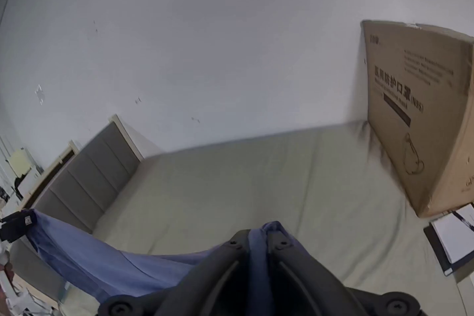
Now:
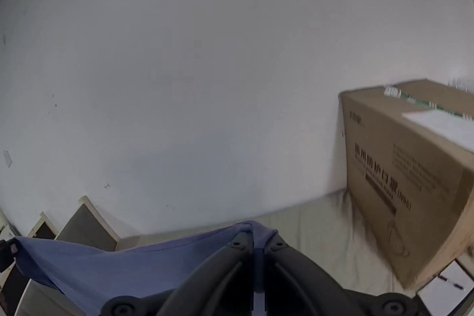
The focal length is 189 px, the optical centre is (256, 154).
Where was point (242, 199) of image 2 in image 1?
[264, 115]
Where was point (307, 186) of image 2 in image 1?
[327, 110]
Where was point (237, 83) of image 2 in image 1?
[267, 3]
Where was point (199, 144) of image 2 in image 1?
[228, 55]
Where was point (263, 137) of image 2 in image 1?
[288, 53]
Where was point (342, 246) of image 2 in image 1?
[356, 163]
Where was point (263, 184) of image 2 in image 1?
[285, 100]
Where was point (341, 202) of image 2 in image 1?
[360, 129]
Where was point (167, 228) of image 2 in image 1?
[190, 144]
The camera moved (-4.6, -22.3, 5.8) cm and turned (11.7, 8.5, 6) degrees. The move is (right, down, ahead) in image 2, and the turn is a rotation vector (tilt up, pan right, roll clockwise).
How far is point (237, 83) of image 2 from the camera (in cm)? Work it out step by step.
In image 1: (267, 3)
Lens distortion: too large to triangulate
Depth: about 67.8 cm
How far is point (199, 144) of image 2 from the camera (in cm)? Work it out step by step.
In image 1: (228, 55)
Lens distortion: too large to triangulate
Depth: about 77.6 cm
